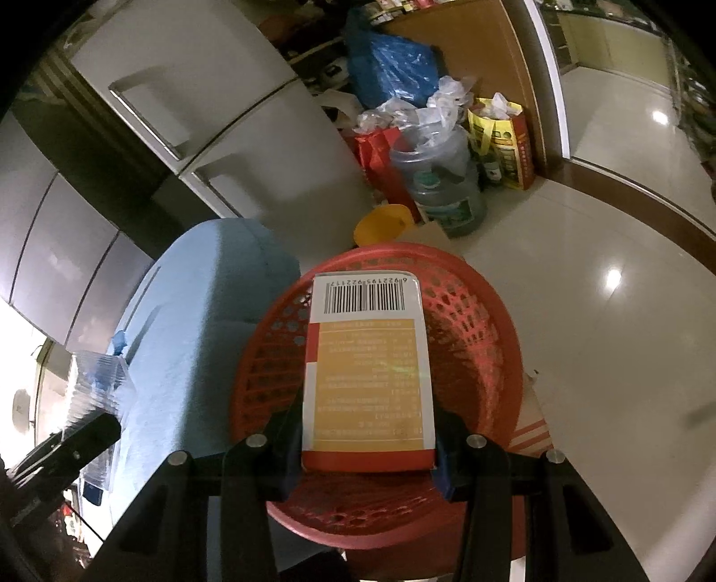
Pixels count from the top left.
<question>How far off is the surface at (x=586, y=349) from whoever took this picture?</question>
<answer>It's 21.0 inches away.</answer>
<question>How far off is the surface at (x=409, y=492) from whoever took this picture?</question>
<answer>It's 7.4 inches away.</answer>
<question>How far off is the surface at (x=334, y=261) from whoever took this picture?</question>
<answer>It's 10.1 inches away.</answer>
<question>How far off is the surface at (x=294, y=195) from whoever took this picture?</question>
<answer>It's 34.0 inches away.</answer>
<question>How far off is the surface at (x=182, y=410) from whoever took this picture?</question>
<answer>It's 7.1 inches away.</answer>
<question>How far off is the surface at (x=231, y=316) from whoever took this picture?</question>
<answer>It's 10.0 inches away.</answer>
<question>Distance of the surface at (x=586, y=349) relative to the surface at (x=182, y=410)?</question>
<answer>Roughly 31.8 inches.</answer>
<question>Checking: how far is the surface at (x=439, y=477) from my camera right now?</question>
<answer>Close to 2.8 inches.</answer>
